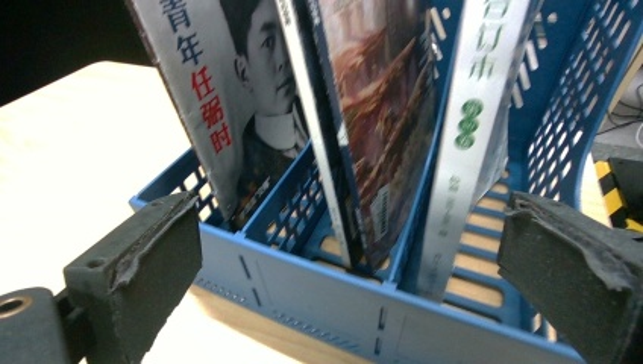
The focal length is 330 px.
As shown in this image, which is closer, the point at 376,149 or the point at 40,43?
the point at 376,149

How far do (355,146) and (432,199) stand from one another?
0.055 m

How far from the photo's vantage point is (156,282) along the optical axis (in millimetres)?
70

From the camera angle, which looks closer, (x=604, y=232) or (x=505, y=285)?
(x=604, y=232)

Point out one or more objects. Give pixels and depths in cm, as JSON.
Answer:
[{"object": "blue file rack", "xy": [319, 296], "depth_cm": 17.7}]

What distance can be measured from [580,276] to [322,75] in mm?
134

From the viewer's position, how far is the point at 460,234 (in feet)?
0.531

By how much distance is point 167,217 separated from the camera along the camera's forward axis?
0.250 ft

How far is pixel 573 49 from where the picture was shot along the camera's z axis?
0.256 meters

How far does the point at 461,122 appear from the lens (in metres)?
0.124

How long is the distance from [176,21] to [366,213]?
0.157 meters

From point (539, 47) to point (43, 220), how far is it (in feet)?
1.608

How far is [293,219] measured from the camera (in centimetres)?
27.8

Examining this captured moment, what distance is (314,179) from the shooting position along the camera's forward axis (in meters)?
0.264

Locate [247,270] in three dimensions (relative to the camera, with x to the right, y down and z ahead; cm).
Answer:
(-4.3, 5.3, 19.5)

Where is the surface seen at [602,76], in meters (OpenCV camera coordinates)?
(0.167, -0.062, 0.193)

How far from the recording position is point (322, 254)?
0.269 meters

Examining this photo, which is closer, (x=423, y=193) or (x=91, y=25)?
(x=423, y=193)
